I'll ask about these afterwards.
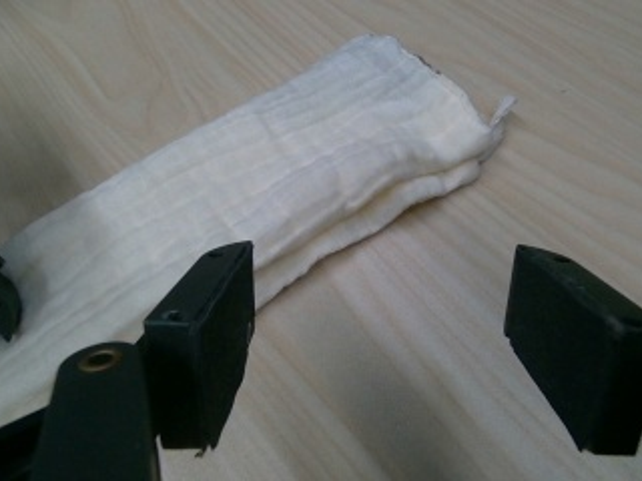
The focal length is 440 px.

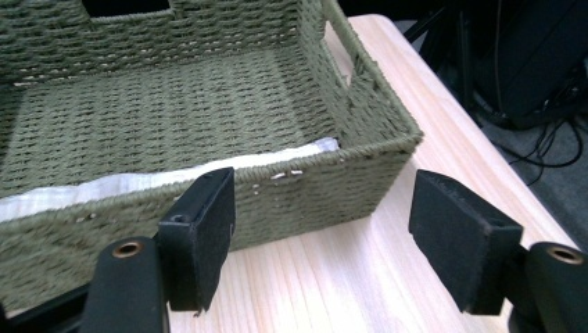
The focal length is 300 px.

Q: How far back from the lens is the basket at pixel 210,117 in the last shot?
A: About 33.6 cm.
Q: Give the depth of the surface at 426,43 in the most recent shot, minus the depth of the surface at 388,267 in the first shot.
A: 113.3 cm.
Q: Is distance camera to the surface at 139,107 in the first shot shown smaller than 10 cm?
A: Nope.
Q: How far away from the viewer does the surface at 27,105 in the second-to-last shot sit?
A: About 20.7 cm.
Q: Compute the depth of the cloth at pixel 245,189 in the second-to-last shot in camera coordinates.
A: About 17.4 cm.
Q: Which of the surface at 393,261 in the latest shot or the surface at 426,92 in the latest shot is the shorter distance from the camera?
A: The surface at 393,261 in the latest shot.
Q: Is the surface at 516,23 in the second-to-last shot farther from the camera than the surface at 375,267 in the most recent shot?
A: Nope.
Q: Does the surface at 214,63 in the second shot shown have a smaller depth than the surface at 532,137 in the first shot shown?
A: Nope.
